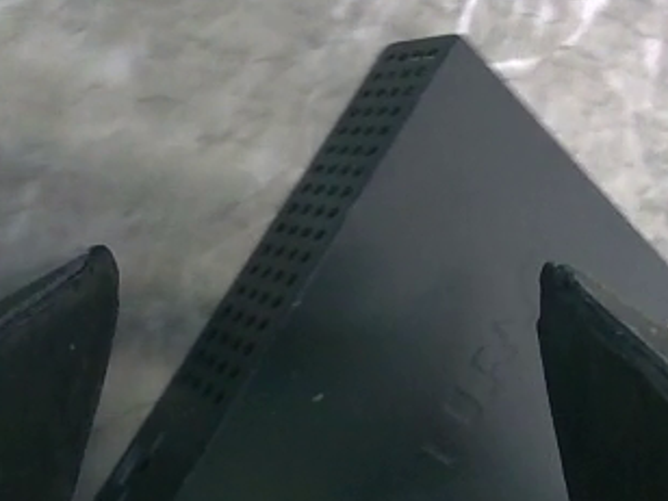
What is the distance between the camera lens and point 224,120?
0.171 m

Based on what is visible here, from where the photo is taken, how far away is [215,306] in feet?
0.572

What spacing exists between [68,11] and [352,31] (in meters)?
0.062

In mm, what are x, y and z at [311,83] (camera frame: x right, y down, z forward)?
(-5, -36, 181)

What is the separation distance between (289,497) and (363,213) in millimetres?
53

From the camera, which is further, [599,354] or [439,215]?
[439,215]

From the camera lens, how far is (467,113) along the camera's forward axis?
0.563 ft

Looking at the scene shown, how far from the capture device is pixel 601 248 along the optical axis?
19.8 cm

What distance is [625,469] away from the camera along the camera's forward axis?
102 millimetres

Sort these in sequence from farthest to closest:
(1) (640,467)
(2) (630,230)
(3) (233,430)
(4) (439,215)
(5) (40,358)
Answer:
(2) (630,230)
(4) (439,215)
(3) (233,430)
(5) (40,358)
(1) (640,467)

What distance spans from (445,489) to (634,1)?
14.6cm

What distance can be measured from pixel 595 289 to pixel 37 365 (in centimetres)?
8.1

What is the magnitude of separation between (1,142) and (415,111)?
7.6cm

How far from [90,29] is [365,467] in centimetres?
9.7

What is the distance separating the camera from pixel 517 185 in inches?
7.13

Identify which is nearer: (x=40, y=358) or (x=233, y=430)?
(x=40, y=358)

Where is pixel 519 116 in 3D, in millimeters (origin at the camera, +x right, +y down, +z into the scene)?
(40, -29, 179)

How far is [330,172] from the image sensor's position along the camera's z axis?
0.173m

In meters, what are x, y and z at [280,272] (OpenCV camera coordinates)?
(-0.010, 0.004, 0.164)

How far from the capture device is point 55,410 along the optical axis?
4.88 inches

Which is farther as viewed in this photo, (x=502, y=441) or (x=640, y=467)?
(x=502, y=441)

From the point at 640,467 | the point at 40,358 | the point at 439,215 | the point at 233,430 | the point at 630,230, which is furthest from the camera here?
the point at 630,230

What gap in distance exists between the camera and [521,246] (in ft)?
0.603
